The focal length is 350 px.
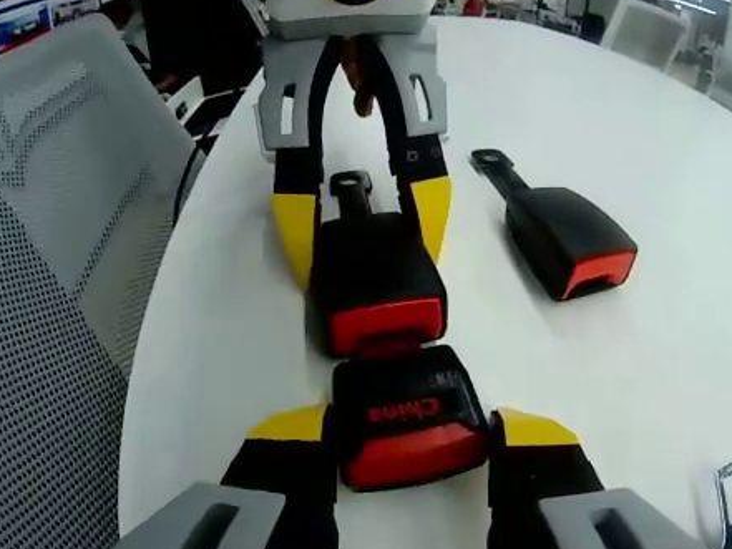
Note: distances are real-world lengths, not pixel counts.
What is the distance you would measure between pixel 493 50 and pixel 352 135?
58.0cm

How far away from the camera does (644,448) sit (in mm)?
95

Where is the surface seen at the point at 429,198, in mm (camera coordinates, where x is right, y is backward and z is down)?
(31, -171, -38)

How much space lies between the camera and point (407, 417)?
0.335 ft

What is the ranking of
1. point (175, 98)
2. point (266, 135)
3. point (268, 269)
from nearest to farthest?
point (266, 135) → point (268, 269) → point (175, 98)

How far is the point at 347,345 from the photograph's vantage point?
0.136 m

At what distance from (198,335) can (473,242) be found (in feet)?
0.509

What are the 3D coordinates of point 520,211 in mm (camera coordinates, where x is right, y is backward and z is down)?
(84, -176, -34)

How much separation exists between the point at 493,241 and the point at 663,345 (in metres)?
0.113

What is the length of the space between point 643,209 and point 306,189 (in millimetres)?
240

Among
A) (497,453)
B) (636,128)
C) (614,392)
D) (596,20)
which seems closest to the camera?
(497,453)

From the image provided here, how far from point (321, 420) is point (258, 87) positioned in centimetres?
53.1

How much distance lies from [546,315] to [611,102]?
0.468 meters

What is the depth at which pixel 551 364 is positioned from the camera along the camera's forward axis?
133 millimetres

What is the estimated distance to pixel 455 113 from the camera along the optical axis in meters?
0.333

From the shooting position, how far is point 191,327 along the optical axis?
0.536 feet

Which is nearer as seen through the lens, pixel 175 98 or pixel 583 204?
pixel 583 204

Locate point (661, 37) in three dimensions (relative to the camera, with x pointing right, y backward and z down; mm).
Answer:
(1124, -746, -926)

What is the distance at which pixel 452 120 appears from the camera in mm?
318

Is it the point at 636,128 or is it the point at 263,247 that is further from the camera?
the point at 636,128

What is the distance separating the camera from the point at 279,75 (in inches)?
5.96

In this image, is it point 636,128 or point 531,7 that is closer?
point 636,128

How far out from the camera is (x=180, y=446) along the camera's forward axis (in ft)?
0.390
